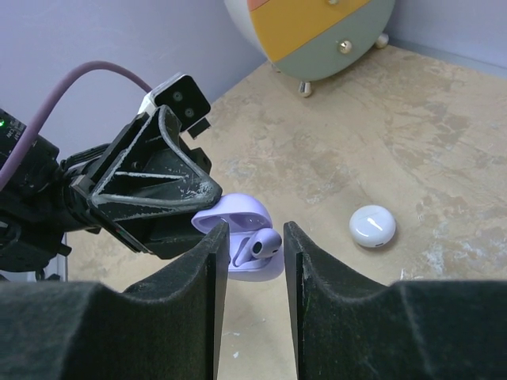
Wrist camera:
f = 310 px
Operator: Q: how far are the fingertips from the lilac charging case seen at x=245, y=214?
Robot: 1.1 cm
